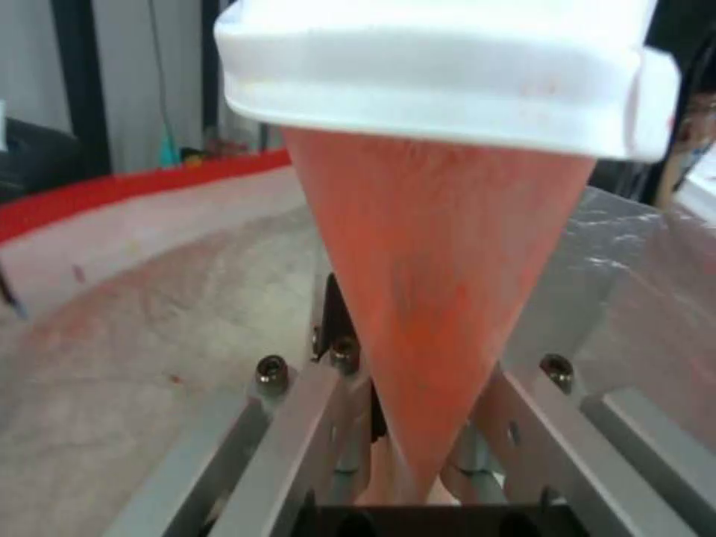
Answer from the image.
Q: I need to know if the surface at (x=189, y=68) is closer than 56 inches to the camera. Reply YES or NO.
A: YES
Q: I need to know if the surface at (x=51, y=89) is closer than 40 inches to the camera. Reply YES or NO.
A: YES
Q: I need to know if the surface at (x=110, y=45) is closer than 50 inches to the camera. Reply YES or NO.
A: YES
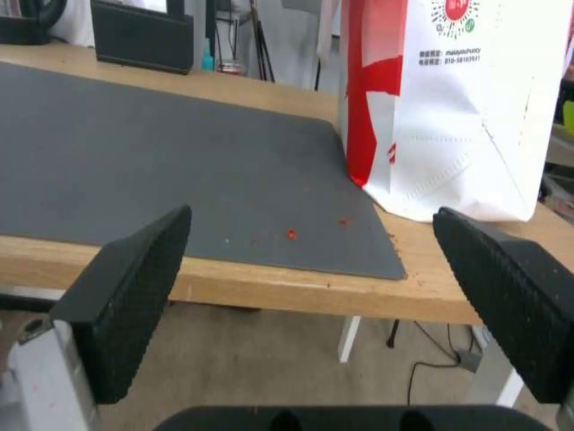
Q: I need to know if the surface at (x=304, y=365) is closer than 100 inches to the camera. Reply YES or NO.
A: YES
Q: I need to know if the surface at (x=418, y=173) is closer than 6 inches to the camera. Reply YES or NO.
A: NO
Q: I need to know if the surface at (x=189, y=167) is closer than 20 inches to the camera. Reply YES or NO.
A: YES
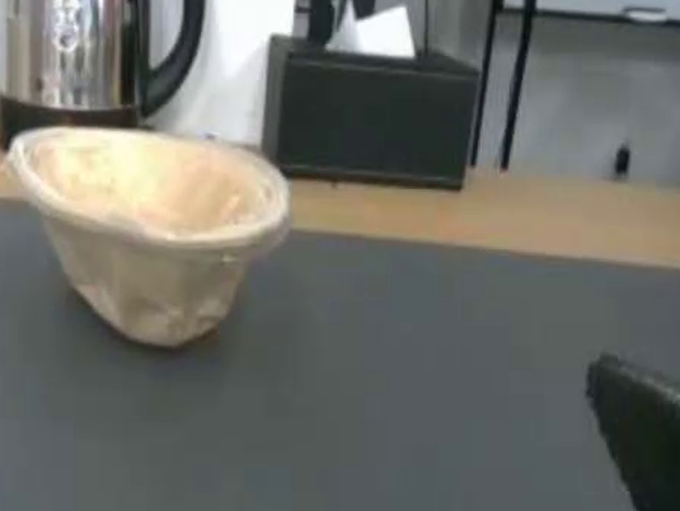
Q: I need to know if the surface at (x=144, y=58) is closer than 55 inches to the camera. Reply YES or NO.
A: YES
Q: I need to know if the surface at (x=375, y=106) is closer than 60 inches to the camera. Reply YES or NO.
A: YES
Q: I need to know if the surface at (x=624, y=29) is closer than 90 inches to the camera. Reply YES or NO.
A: NO
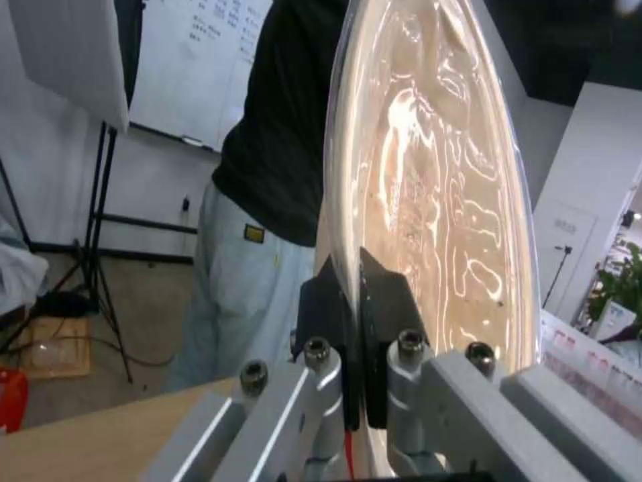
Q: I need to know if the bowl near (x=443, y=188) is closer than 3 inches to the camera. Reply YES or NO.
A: NO
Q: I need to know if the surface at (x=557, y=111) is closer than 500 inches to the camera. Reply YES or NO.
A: YES
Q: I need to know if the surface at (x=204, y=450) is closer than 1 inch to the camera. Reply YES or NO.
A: NO
